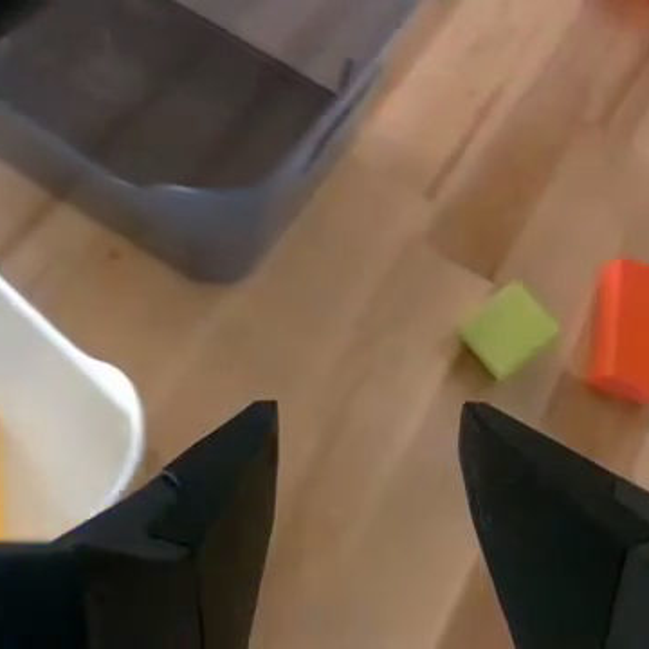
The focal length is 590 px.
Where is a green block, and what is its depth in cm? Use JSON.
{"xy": [511, 330], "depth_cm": 24.2}
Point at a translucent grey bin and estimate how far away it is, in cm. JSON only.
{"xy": [170, 125], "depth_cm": 27.6}
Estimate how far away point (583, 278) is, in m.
0.277
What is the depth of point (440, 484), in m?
0.232
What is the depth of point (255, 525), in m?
0.085
